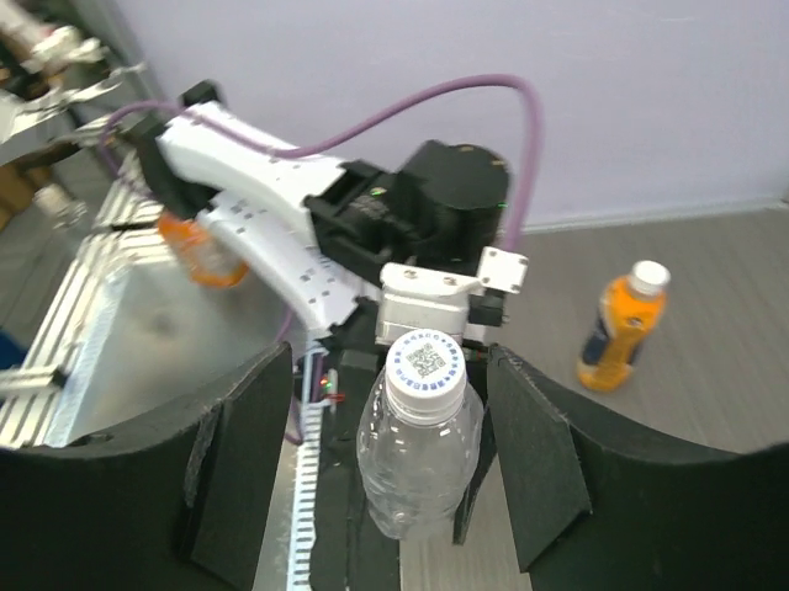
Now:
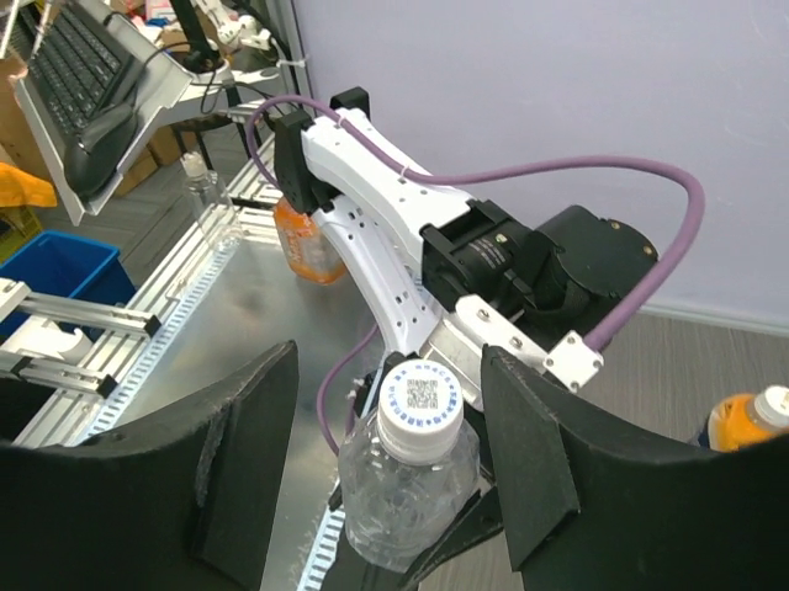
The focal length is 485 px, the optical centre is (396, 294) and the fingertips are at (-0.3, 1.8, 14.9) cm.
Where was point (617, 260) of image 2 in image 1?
[475, 178]
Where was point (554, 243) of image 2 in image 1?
[416, 177]
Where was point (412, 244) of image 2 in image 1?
[299, 218]
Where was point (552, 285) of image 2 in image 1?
[427, 214]
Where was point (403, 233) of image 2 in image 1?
[288, 210]
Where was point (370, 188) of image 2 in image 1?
[245, 177]
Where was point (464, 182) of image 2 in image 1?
[328, 147]
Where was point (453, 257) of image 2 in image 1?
[338, 219]
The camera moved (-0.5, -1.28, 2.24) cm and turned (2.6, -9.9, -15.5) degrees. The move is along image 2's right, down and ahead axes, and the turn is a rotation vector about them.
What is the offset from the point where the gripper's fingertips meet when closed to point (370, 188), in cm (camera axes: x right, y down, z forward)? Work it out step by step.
Match in image 1: (245, 177)
Lens distortion: small
With the camera's turn undone = (245, 177) rotated by (-2.6, 9.9, 15.5) degrees = (365, 180)
Parallax in y = 180 - 188 = -8 px, too small to triangulate
Estimated depth ≈ 39.5 cm
Right of the camera = (x - centre x) · depth / focal length = (370 - 396) · 39.5 / 485 = -2.1 cm
Down from the camera = (y - centre y) · depth / focal length = (188 - 294) · 39.5 / 485 = -8.6 cm
From the fingertips = (right, down, depth) - fingertips = (-2.1, -8.6, 39.5) - (-0.3, 1.8, 14.9) = (-1.8, -10.4, 24.6) cm
Between the fingers? no
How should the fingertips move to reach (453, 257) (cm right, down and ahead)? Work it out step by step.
Match in image 1: (338, 219)
Lens distortion: small, but the shift is too small to rely on once the turn is undone
Estimated depth ≈ 33.4 cm
Right of the camera = (x - centre x) · depth / focal length = (453 - 396) · 33.4 / 485 = 3.9 cm
Down from the camera = (y - centre y) · depth / focal length = (257 - 294) · 33.4 / 485 = -2.5 cm
From the fingertips = (right, down, depth) - fingertips = (3.9, -2.5, 33.4) - (-0.3, 1.8, 14.9) = (4.2, -4.3, 18.5) cm
Between the fingers? no
